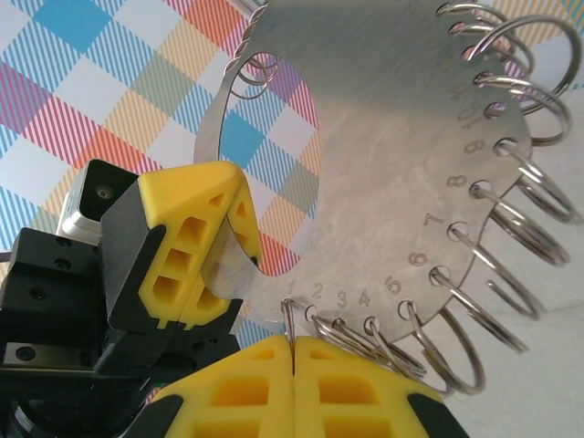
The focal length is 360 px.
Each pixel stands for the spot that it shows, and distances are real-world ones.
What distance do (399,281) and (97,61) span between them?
0.721 metres

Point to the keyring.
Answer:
(519, 168)

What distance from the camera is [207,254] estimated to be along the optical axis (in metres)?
0.133

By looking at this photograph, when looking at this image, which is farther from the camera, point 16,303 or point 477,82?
point 16,303

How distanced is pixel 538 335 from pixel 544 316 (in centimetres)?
2.1

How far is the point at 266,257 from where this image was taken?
0.780 meters

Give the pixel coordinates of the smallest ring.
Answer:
(288, 320)

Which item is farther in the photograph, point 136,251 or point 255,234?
point 255,234

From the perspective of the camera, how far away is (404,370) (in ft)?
0.285

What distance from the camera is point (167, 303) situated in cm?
12.9

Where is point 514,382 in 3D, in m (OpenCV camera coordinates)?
(0.231, 0.166, 0.362)

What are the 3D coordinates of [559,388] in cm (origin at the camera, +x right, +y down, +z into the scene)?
(25.3, 15.6, 33.0)

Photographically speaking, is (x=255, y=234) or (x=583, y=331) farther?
(x=583, y=331)

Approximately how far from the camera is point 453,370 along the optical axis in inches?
16.53

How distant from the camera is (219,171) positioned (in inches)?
5.33

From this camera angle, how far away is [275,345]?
83 millimetres

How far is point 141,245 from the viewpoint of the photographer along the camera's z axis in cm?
11.8

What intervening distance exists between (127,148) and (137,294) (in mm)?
613

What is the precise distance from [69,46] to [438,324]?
740 mm
